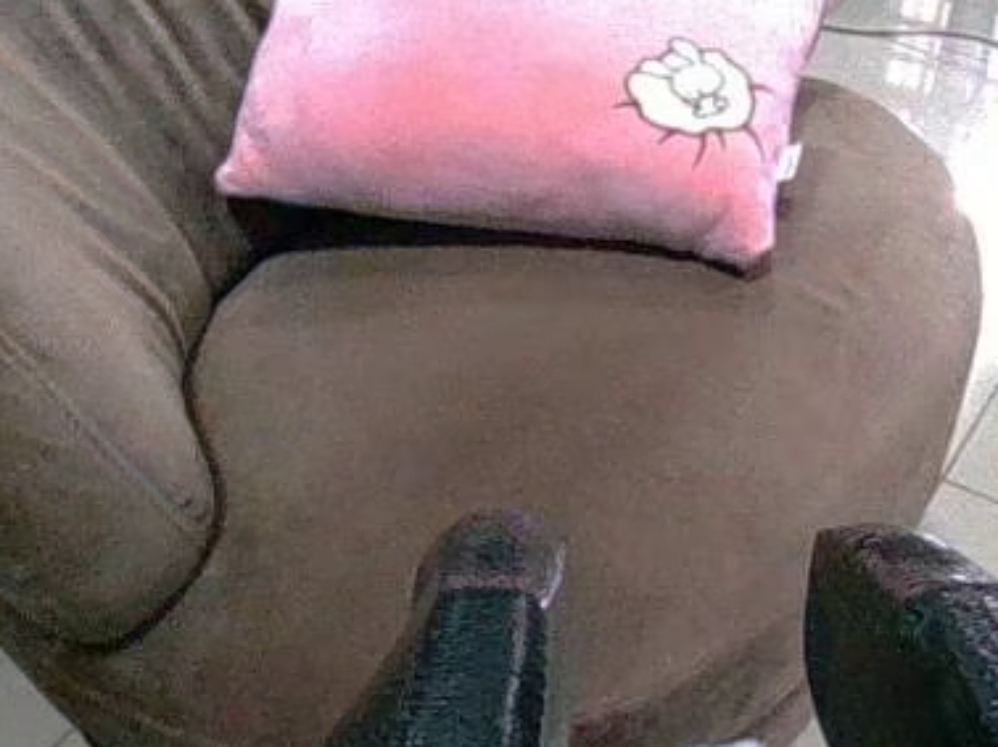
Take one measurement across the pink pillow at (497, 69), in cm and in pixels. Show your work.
Actual size ~ 35.9 cm
Edge pixels: (272, 17), (787, 136)
Apparent size = sqrt((787 - 272)**2 + (136 - 17)**2) = 529 px
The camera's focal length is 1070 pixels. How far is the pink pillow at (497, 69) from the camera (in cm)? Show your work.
Depth = focal length * actual size / apparent size = 1070 * 35.9 / 529 = 72.6 cm
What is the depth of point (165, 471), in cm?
57.9
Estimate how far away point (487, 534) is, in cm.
8.7
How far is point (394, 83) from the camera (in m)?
0.700
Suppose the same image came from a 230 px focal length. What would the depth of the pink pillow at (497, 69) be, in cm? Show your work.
Depth = focal length * actual size / apparent size = 230 * 35.9 / 529 = 15.6 cm
